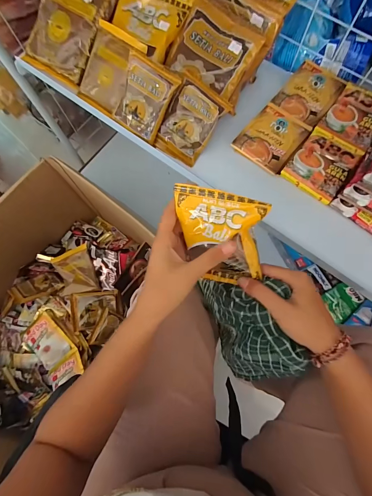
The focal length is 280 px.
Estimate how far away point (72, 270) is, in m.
0.681
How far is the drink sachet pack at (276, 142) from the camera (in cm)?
46.6
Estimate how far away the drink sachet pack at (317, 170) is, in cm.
44.6
